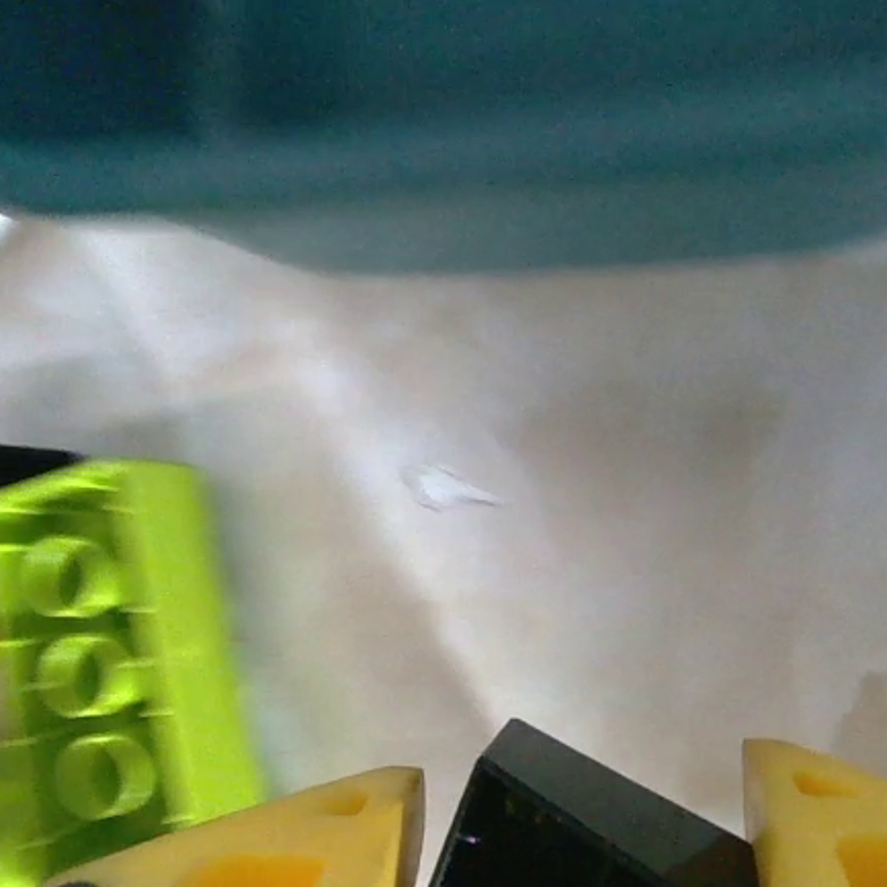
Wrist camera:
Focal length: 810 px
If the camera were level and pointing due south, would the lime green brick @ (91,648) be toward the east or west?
east

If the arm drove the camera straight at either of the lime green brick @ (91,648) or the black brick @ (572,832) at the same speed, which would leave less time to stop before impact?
the black brick

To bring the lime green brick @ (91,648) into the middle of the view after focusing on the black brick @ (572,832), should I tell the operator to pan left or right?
left

